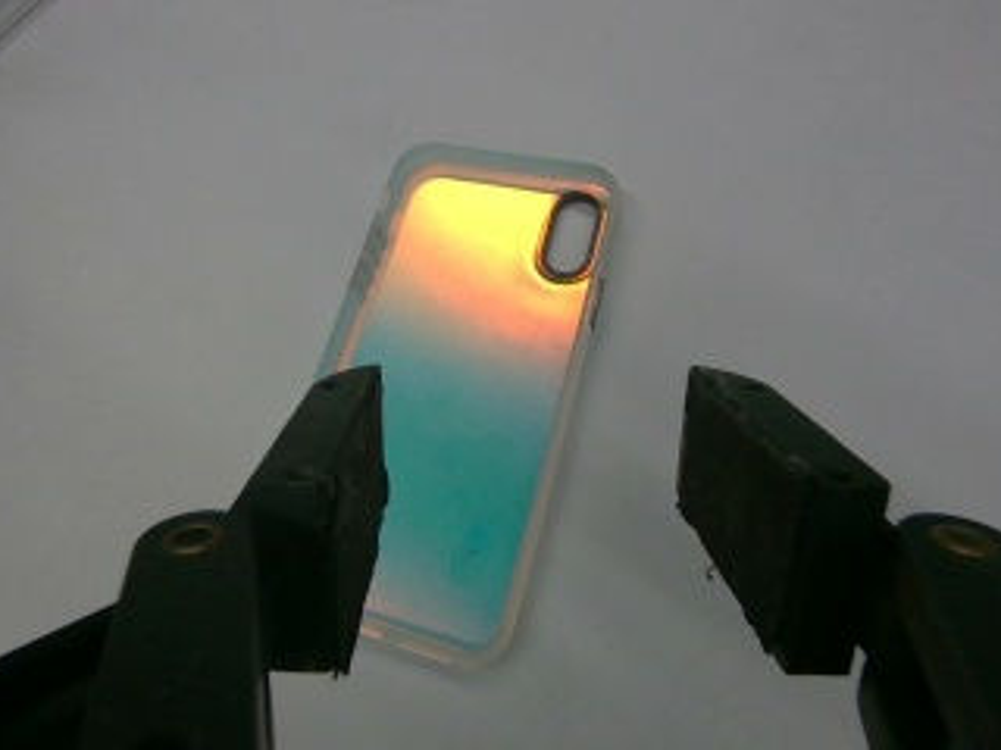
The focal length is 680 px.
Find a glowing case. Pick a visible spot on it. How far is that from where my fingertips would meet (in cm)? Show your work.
Where the fingertips would meet: at (528, 413), depth: about 11.2 cm
Glowing case: at (467, 314), depth: about 20.6 cm
Ahead = object depth - fingertip depth = 20.6 - 11.2 = 9.4 cm
Right of the fingertips: about -1.1 cm
Down from the fingertips: about -2.5 cm
Total distance = sqrt(ahead^2 + right^2 + down^2) = sqrt(9.4^2 + (-1.1)^2 + (-2.5)^2) = 9.8 cm
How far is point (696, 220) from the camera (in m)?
0.205
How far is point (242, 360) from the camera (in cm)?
21.1
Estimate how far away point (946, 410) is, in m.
0.177
